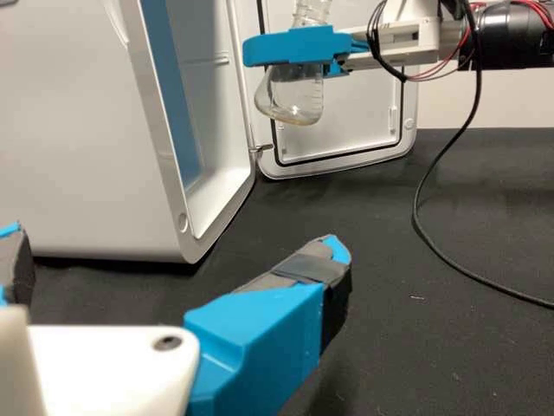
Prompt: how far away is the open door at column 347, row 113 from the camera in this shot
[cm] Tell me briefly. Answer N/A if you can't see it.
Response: About 58.2 centimetres.

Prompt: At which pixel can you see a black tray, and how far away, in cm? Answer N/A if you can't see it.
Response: N/A

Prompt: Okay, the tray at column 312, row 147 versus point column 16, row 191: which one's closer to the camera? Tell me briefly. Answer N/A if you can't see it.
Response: N/A

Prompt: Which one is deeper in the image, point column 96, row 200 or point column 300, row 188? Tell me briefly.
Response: Point column 300, row 188, I'd say.

